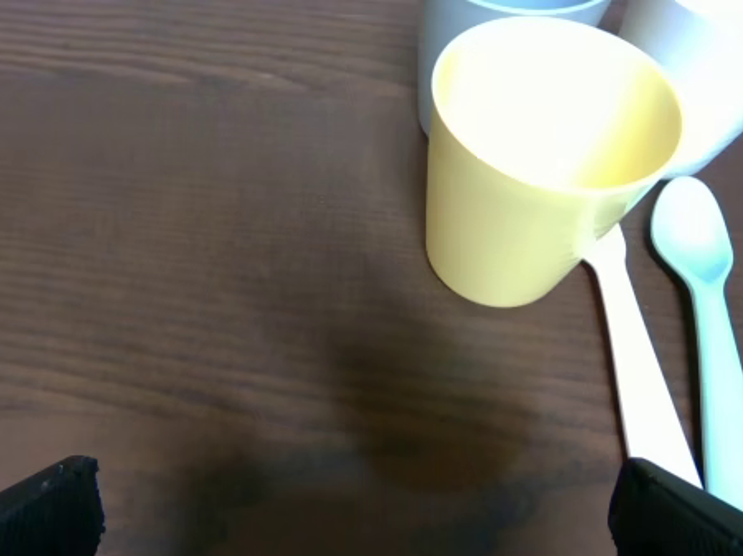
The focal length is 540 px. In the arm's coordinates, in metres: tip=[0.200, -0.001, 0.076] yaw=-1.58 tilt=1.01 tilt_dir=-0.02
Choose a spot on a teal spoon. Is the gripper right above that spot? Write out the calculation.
Teal spoon: pixel (692, 241)
Going straight down, the gripper lands at: (338, 549)
Offset right in the picture ≈ 0.149 m
Offset up in the picture ≈ 0.121 m
Picture right, in the arm's axes = (cos(yaw), sin(yaw)) = (cos(-1.58), sin(-1.58)) = (-0.009, -1.000)
Picture up, in the arm's axes = (-sin(yaw), cos(yaw)) = (1.000, -0.009)
Move = offset right · picture right + offset up · picture up = 0.149 · (-0.009, -1.000) + 0.121 · (1.000, -0.009) = (0.120, -0.150) m
Target = tip + move = (0.200, -0.001) + (0.120, -0.150) = (0.320, -0.151) m
Length of the move = √(0.120² + (-0.150)²) = 0.192 m
Lined up (within 0.02 m)? 0.192 ≥ 0.02, so no
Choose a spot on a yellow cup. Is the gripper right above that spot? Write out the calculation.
Yellow cup: pixel (555, 131)
Going straight down, the gripper lands at: (338, 549)
Offset right in the picture ≈ 0.079 m
Offset up in the picture ≈ 0.141 m
Picture right, in the arm's axes = (cos(yaw), sin(yaw)) = (cos(-1.58), sin(-1.58)) = (-0.009, -1.000)
Picture up, in the arm's axes = (-sin(yaw), cos(yaw)) = (1.000, -0.009)
Move = offset right · picture right + offset up · picture up = 0.079 · (-0.009, -1.000) + 0.141 · (1.000, -0.009) = (0.140, -0.080) m
Target = tip + move = (0.200, -0.001) + (0.140, -0.080) = (0.340, -0.081) m
Length of the move = √(0.140² + (-0.080)²) = 0.161 m
Lined up (within 0.02 m)? 0.161 ≥ 0.02, so no
